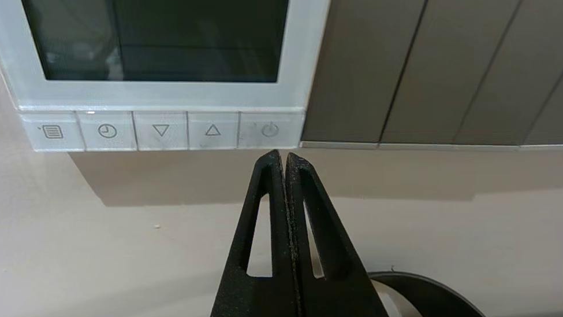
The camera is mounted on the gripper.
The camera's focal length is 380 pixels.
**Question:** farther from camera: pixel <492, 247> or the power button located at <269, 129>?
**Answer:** Pixel <492, 247>.

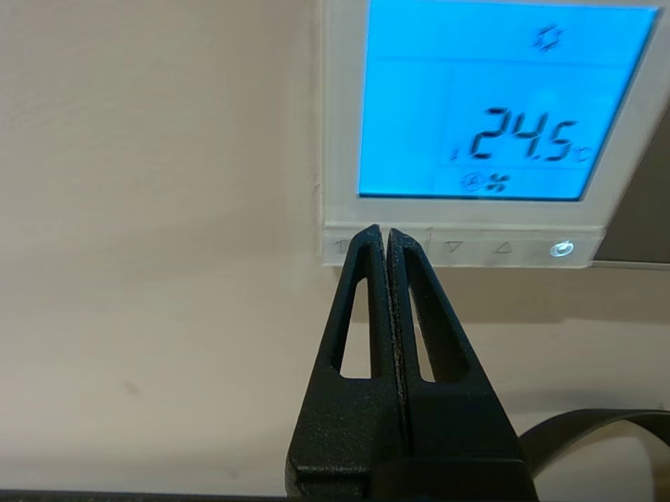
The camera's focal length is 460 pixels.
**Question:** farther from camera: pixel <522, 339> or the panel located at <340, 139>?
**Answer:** Pixel <522, 339>.

